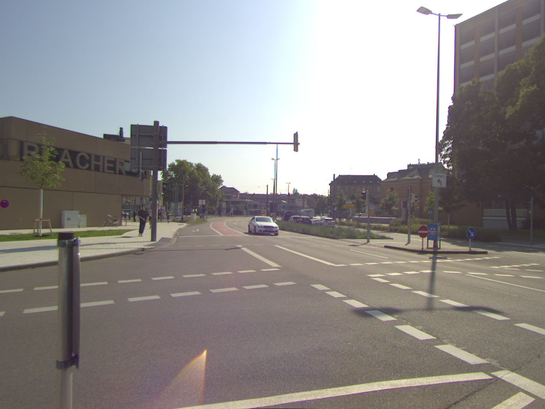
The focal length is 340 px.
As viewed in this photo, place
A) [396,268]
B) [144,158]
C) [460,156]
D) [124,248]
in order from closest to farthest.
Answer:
[396,268] → [124,248] → [144,158] → [460,156]

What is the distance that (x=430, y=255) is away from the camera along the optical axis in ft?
43.6

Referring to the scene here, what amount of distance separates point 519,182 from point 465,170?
5975 mm

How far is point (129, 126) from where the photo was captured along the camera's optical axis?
1824 centimetres

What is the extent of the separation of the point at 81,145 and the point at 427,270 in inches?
1124

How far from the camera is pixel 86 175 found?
1128 inches

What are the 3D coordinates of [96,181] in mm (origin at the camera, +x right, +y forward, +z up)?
(-15251, 29526, 1923)

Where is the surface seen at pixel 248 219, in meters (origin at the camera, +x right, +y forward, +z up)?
(-2.04, 28.16, -1.21)

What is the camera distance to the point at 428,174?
17.4 m

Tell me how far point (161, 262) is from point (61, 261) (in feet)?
9.52

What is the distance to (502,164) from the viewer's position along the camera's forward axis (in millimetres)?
30390

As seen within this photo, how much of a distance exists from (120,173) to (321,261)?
89.1 feet

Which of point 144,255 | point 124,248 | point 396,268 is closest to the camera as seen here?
point 396,268

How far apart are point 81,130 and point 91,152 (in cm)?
191

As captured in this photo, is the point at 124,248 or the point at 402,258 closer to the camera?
the point at 402,258

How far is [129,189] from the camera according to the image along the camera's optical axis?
3278 cm

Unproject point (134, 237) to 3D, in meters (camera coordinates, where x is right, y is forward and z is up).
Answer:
(-7.27, 17.85, -1.67)

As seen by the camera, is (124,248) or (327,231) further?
(327,231)

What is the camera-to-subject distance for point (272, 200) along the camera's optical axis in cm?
5408

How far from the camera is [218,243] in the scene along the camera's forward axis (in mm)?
15431

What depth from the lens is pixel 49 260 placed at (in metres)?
9.64

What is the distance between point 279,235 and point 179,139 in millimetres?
8364
